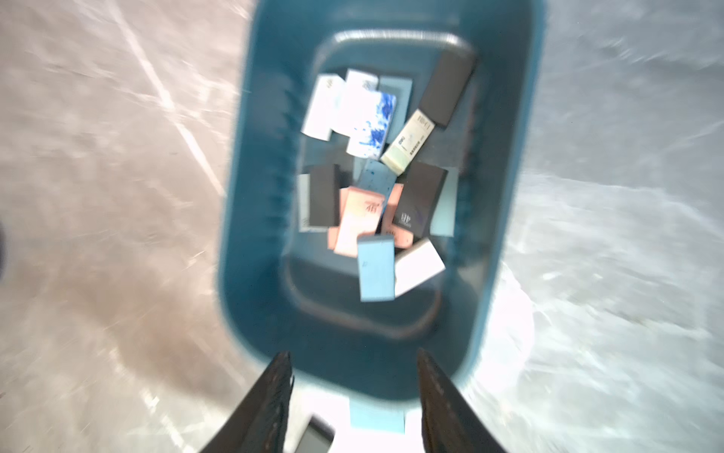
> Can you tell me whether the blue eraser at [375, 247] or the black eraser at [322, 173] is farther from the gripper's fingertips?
black eraser
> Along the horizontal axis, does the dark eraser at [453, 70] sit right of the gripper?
yes
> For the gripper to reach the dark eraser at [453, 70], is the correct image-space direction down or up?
up
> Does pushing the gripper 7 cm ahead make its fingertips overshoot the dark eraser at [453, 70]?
no
